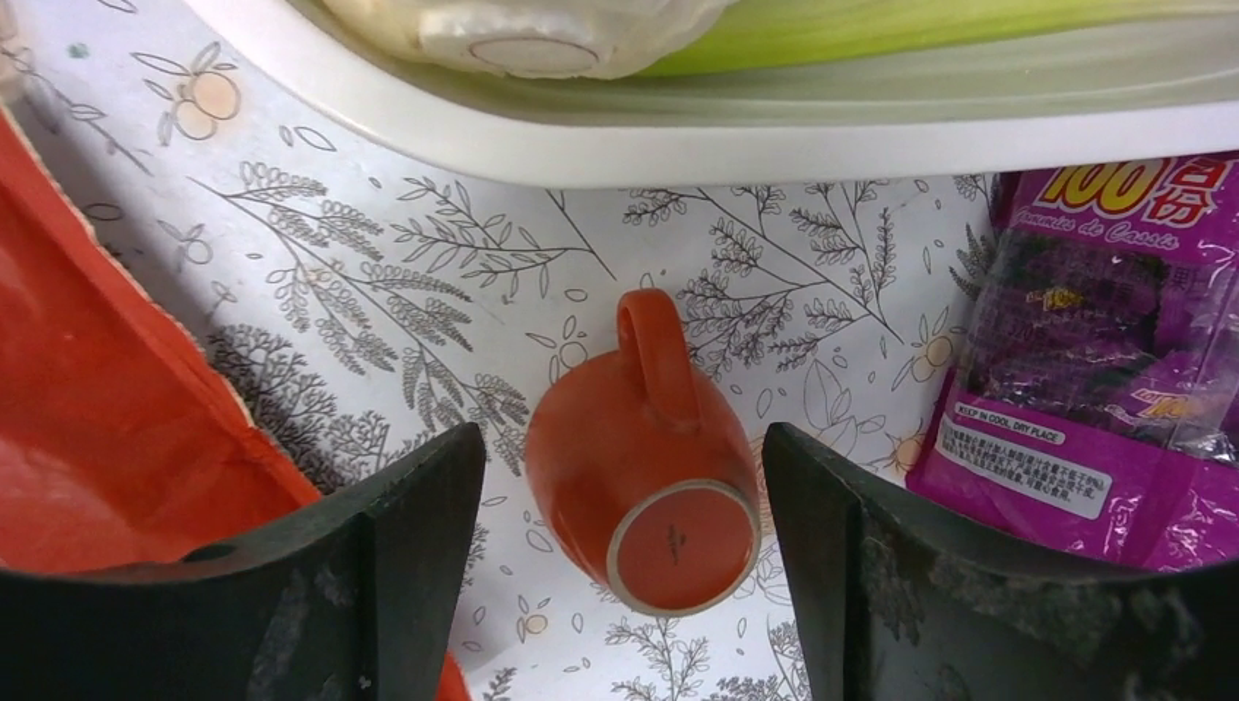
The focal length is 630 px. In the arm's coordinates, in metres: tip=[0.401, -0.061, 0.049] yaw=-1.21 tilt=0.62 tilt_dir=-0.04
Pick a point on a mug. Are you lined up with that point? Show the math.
Mug: at (645, 489)
Where the gripper would land, going straight down: (622, 435)
Gap right in the picture ≈ 0.002 m
Gap up in the picture ≈ -0.007 m
Picture right, in the arm's axes = (cos(yaw), sin(yaw)) = (cos(-1.21), sin(-1.21)) = (0.353, -0.936)
Picture up, in the arm's axes = (-sin(yaw), cos(yaw)) = (0.936, 0.353)
Move = gap right * picture right + gap up * picture up = 0.002 * (0.353, -0.936) + (-0.007) * (0.936, 0.353) = (-0.006, -0.004) m
Target = tip + move = (0.401, -0.061) + (-0.006, -0.004) = (0.395, -0.065) m
Length of the move = sqrt((-0.006)^2 + (-0.004)^2) = 0.007 m
Lined up (within 0.02 m)? 0.007 < 0.02, so yes
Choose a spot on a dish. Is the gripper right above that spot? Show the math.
Dish: at (818, 139)
Where the gripper would land, going straight down: (622, 435)
Gap right in the picture ≈ 0.020 m
Gap up in the picture ≈ 0.065 m
Picture right, in the arm's axes = (cos(yaw), sin(yaw)) = (cos(-1.21), sin(-1.21)) = (0.353, -0.936)
Picture up, in the arm's axes = (-sin(yaw), cos(yaw)) = (0.936, 0.353)
Move = gap right * picture right + gap up * picture up = 0.020 * (0.353, -0.936) + 0.065 * (0.936, 0.353) = (0.068, 0.004) m
Target = tip + move = (0.401, -0.061) + (0.068, 0.004) = (0.469, -0.057) m
Length of the move = sqrt(0.068^2 + 0.004^2) = 0.068 m
Lined up (within 0.02 m)? 0.068 >= 0.02, so no
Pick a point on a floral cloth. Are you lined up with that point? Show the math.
Floral cloth: at (366, 263)
Where the gripper would land, going straight down: (622, 435)
Gap right in the picture ≈ -0.056 m
Gap up in the picture ≈ 0.037 m
Picture right, in the arm's axes = (cos(yaw), sin(yaw)) = (cos(-1.21), sin(-1.21)) = (0.353, -0.936)
Picture up, in the arm's axes = (-sin(yaw), cos(yaw)) = (0.936, 0.353)
Move = gap right * picture right + gap up * picture up = -0.056 * (0.353, -0.936) + 0.037 * (0.936, 0.353) = (0.015, 0.065) m
Target = tip + move = (0.401, -0.061) + (0.015, 0.065) = (0.416, 0.004) m
Length of the move = sqrt(0.015^2 + 0.065^2) = 0.067 m
Lined up (within 0.02 m)? 0.067 >= 0.02, so no
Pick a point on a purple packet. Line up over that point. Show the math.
Purple packet: at (1087, 367)
Where the gripper would land, going straight down: (622, 435)
Gap right in the picture ≈ 0.128 m
Gap up in the picture ≈ 0.008 m
Picture right, in the arm's axes = (cos(yaw), sin(yaw)) = (cos(-1.21), sin(-1.21)) = (0.353, -0.936)
Picture up, in the arm's axes = (-sin(yaw), cos(yaw)) = (0.936, 0.353)
Move = gap right * picture right + gap up * picture up = 0.128 * (0.353, -0.936) + 0.008 * (0.936, 0.353) = (0.053, -0.117) m
Target = tip + move = (0.401, -0.061) + (0.053, -0.117) = (0.454, -0.178) m
Length of the move = sqrt(0.053^2 + (-0.117)^2) = 0.128 m
Lined up before moving (within 0.02 m)? 0.128 >= 0.02, so no
